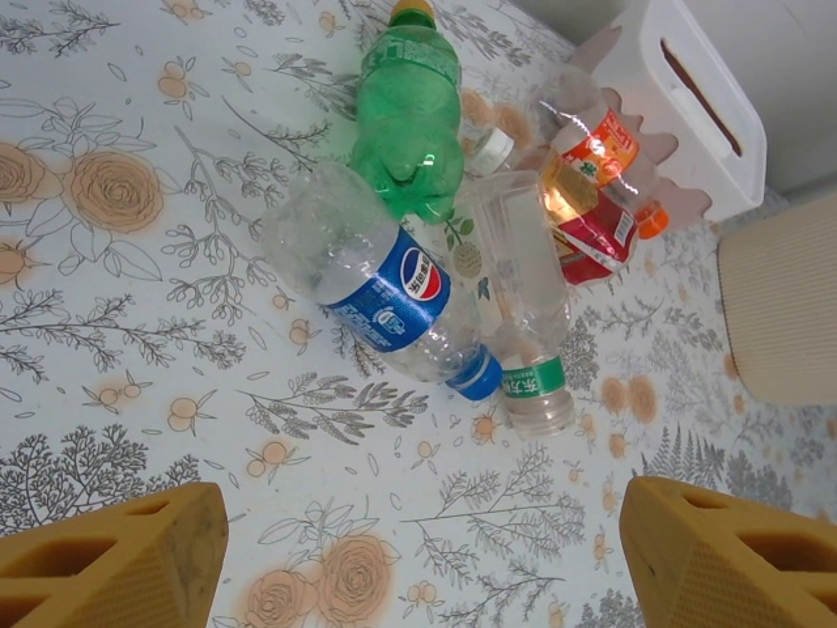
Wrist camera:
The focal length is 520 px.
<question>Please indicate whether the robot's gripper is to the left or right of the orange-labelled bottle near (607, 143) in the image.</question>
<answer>left</answer>
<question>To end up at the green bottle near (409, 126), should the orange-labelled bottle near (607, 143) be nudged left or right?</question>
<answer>left</answer>
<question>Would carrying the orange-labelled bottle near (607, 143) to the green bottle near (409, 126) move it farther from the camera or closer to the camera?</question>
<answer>closer</answer>
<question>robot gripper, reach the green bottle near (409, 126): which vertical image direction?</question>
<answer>up</answer>
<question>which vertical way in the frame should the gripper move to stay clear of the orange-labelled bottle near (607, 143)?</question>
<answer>down</answer>
